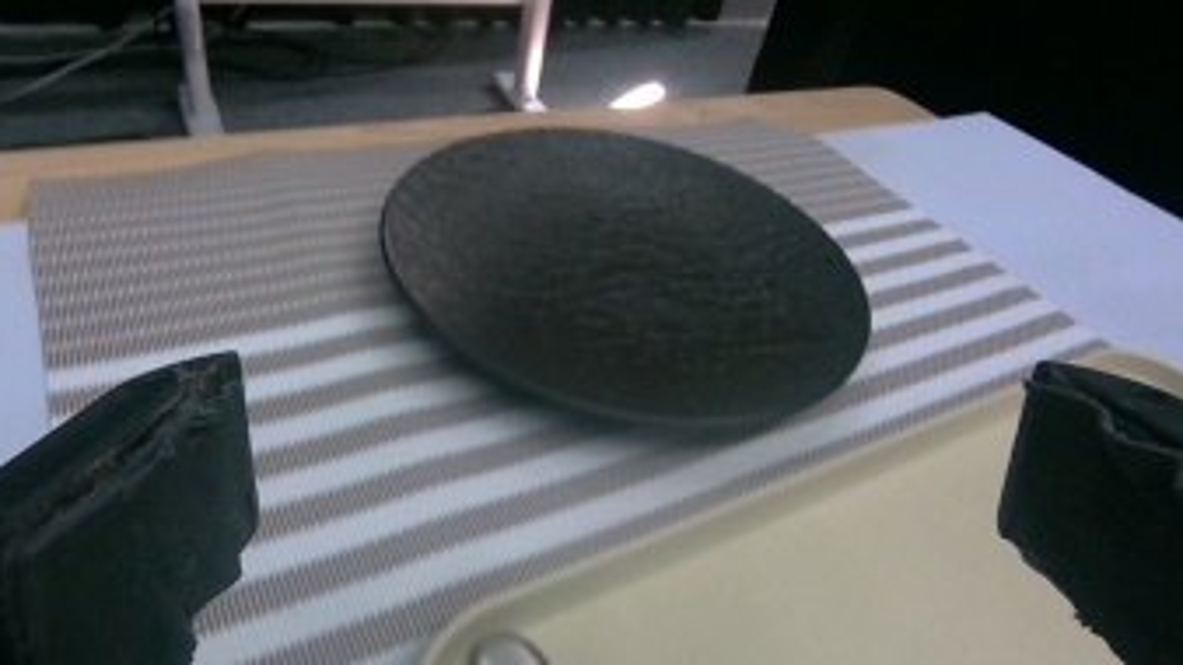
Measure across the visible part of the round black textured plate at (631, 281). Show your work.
Physical size: about 20.2 cm
Edges: (388, 198), (860, 355)
Apparent size = sqrt((860 - 388)^2 + (355 - 198)^2) = 497 px
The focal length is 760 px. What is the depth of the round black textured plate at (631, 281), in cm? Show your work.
Distance = focal length * physical size / apparent size = 760 * 20.2 / 497 = 30.9 cm
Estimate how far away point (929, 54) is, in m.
1.280
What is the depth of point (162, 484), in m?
0.070
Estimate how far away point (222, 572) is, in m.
0.080
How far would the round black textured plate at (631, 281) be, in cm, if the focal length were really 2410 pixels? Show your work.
Distance = focal length * physical size / apparent size = 2410 * 20.2 / 497 = 98.0 cm
